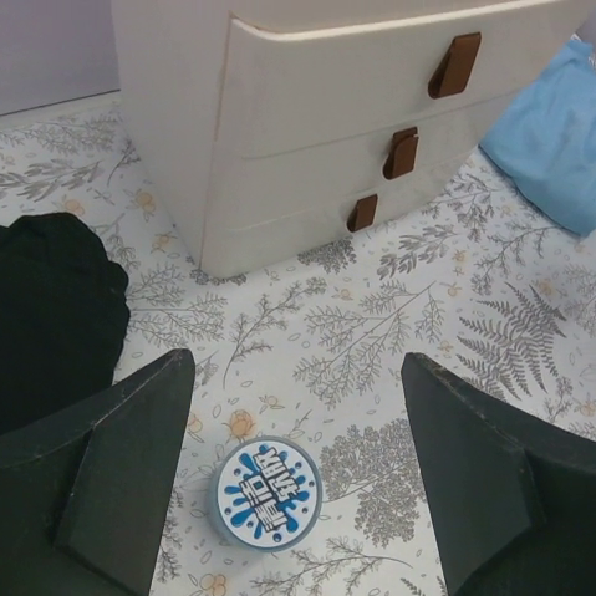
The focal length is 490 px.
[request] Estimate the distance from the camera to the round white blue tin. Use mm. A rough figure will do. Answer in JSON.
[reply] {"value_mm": 280}
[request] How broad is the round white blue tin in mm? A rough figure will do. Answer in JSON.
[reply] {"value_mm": 65}
